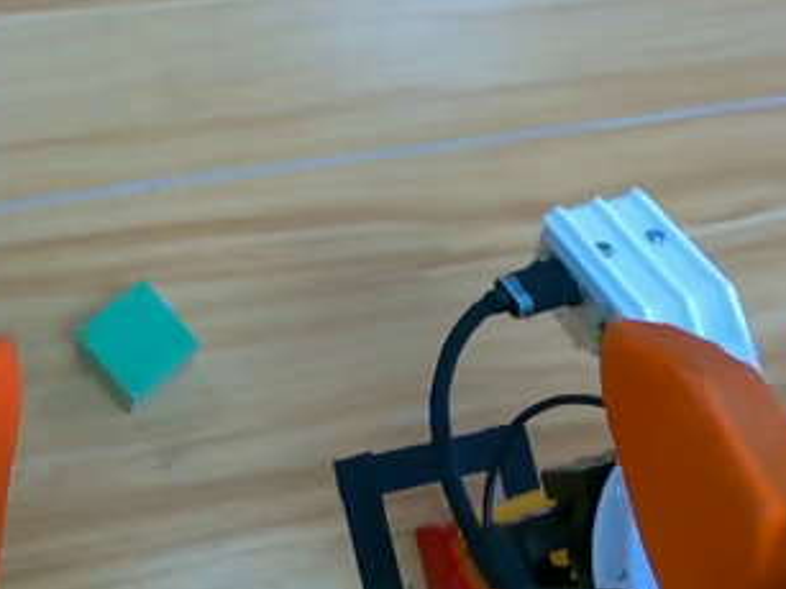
The width of the green cube is 4.4 centimeters.
